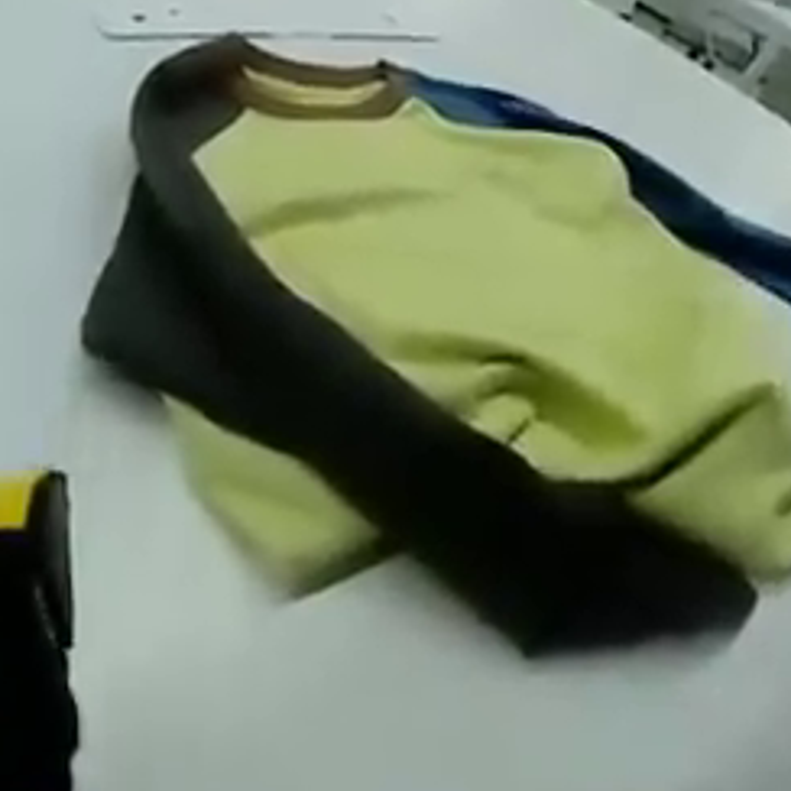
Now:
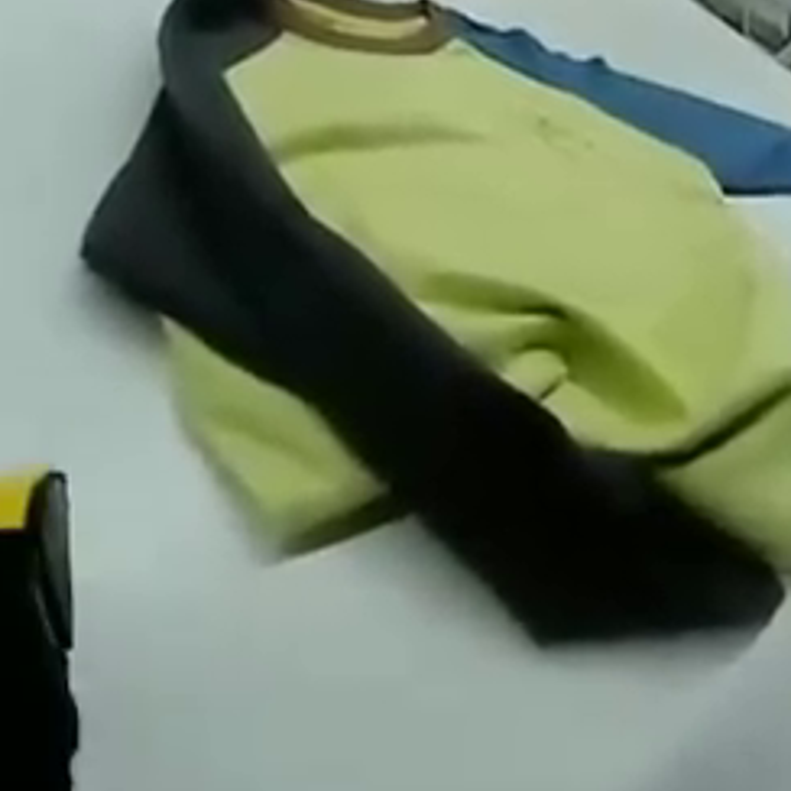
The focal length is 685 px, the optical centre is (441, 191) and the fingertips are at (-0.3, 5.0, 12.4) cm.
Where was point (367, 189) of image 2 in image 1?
[336, 257]
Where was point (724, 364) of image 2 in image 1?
[679, 390]
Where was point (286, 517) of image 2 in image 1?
[291, 564]
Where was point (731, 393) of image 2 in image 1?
[688, 417]
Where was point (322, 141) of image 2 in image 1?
[291, 214]
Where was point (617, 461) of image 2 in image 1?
[586, 491]
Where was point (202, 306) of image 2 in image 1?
[196, 380]
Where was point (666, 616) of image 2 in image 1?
[645, 625]
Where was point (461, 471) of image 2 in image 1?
[442, 509]
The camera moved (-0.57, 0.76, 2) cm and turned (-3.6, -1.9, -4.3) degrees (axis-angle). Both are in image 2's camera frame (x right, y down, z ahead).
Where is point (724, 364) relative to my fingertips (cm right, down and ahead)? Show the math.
In image 1: (679, 390)
Lens distortion: too large to triangulate
Depth ≈ 20.7 cm
Right of the camera ≈ 9.3 cm
Down from the camera ≈ 5.7 cm
From the fingertips = (right, down, depth) - fingertips = (9.3, 5.7, 20.7) - (-0.3, 5.0, 12.4) = (9.6, 0.7, 8.3) cm
Between the fingers? no
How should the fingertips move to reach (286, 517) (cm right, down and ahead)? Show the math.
In image 1: (291, 564)
Lens distortion: too large to triangulate
Depth ≈ 15.1 cm
Right of the camera ≈ -3.8 cm
Down from the camera ≈ 8.0 cm
From the fingertips = (right, down, depth) - fingertips = (-3.8, 8.0, 15.1) - (-0.3, 5.0, 12.4) = (-3.5, 3.0, 2.7) cm
Between the fingers? no
